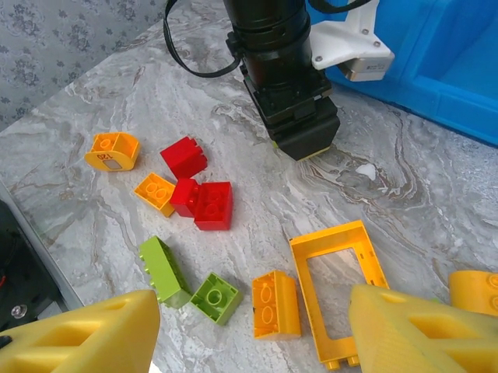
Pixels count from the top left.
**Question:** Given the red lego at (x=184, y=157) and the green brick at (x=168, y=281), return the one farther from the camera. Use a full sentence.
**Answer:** Comparing how far the red lego at (x=184, y=157) and the green brick at (x=168, y=281) are from the camera, the farther is the red lego.

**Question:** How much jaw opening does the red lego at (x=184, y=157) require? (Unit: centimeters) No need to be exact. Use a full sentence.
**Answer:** A grasp on the red lego at (x=184, y=157) requires a jaw opening of about 4 centimeters.

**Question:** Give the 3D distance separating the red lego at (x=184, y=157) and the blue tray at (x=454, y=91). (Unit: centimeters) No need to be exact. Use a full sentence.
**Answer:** The distance from the red lego at (x=184, y=157) to the blue tray at (x=454, y=91) is 28 centimeters.

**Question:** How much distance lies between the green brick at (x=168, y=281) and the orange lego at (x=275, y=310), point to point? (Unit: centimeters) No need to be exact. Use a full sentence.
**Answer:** The direct distance between the green brick at (x=168, y=281) and the orange lego at (x=275, y=310) works out to 10 centimeters.

